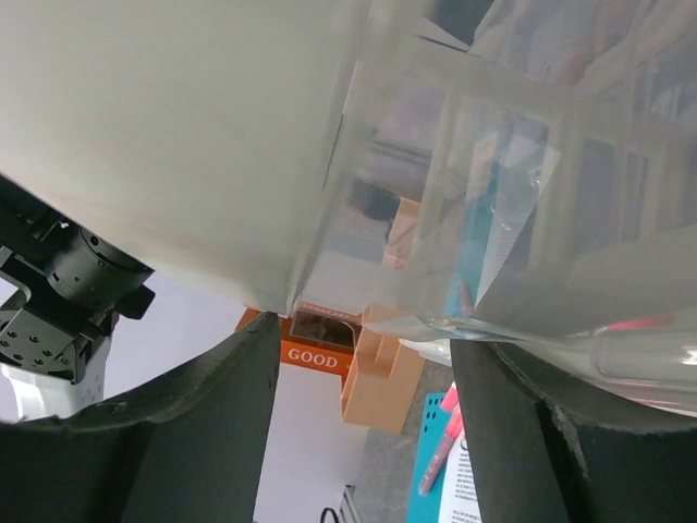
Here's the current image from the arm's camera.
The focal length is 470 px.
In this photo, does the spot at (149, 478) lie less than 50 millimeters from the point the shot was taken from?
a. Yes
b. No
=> b.
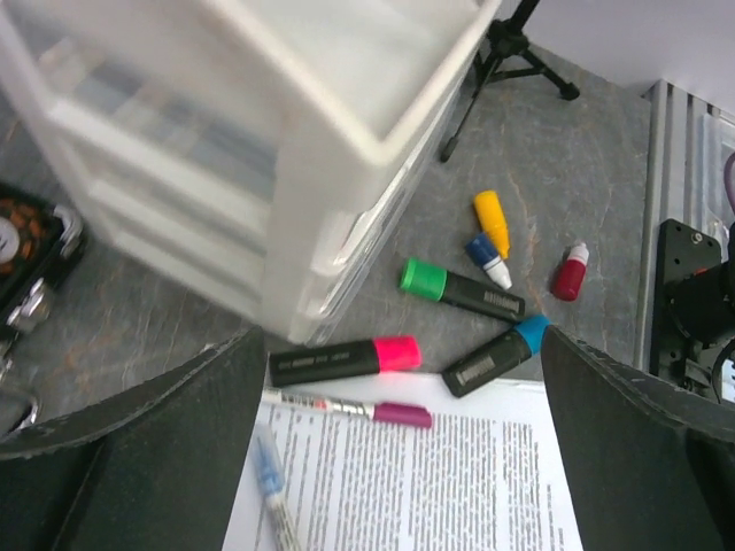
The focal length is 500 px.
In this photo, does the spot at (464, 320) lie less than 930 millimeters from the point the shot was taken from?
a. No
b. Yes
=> b.
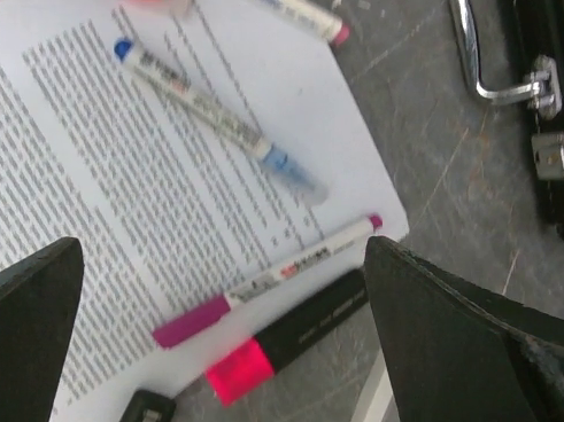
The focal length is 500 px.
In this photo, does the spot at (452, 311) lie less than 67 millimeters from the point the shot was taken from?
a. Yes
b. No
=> b.
